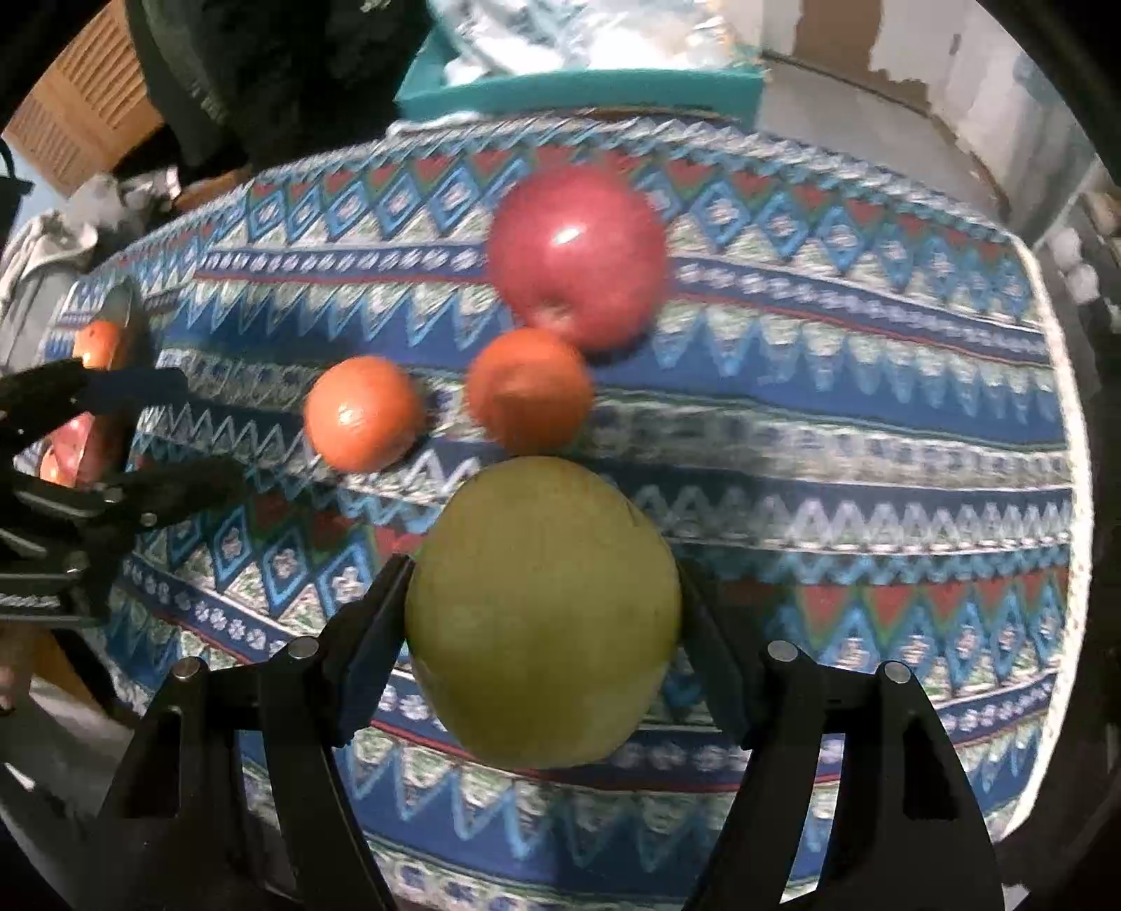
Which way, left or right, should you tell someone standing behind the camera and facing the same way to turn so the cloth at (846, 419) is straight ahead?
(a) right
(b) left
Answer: (a) right
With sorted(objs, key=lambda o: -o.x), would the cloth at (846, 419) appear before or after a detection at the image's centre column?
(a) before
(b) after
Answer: (a) before
